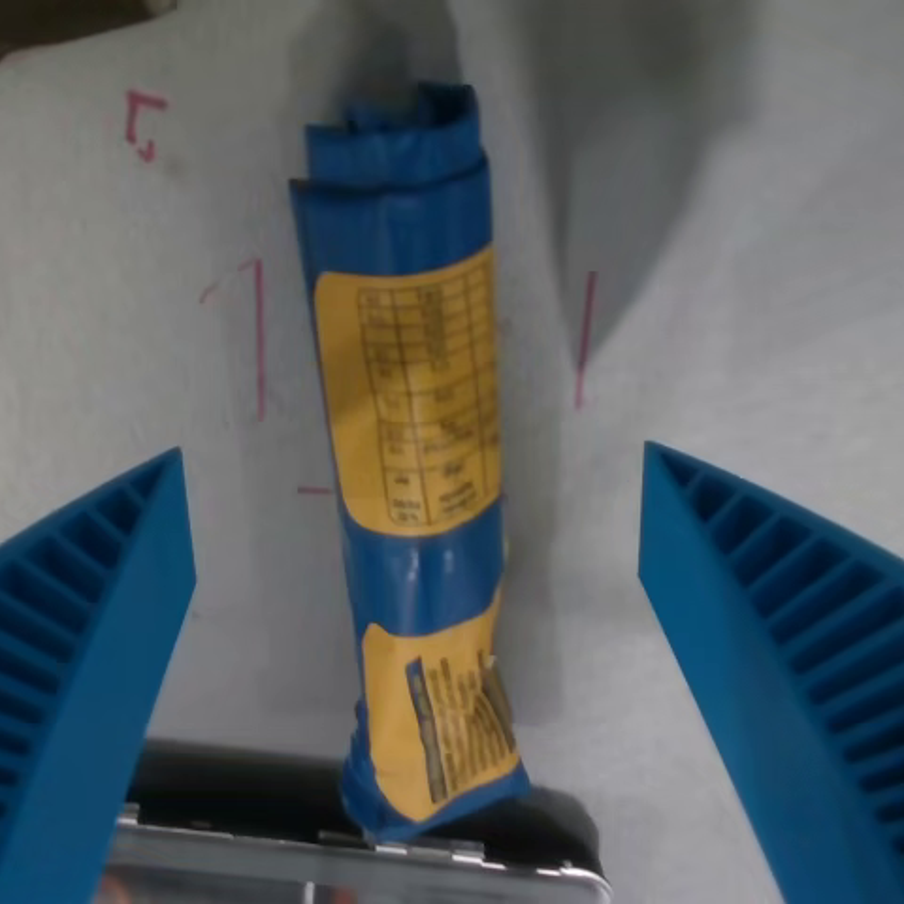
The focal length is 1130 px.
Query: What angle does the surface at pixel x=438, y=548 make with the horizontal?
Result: 14 deg
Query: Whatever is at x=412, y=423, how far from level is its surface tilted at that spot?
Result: 8 deg
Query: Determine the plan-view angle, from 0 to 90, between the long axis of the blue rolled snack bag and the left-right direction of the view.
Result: 85 deg
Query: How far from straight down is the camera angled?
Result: 24 deg
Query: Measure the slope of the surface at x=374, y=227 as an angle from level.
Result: 29 deg
